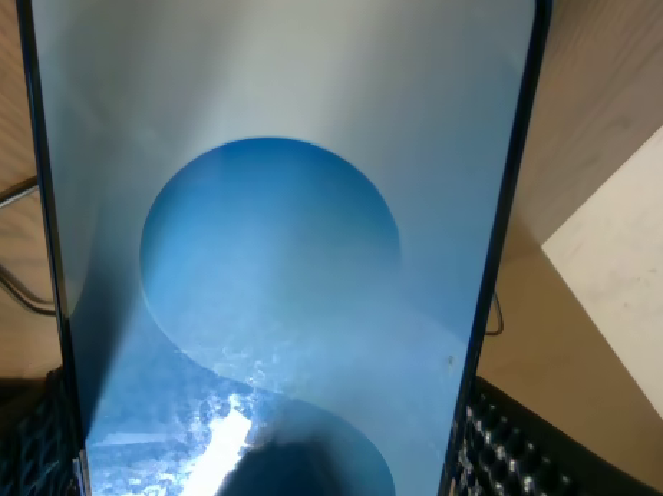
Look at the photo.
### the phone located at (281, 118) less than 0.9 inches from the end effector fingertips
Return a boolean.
False

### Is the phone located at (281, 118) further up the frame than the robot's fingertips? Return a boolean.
True

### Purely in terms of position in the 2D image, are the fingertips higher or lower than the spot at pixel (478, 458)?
Higher

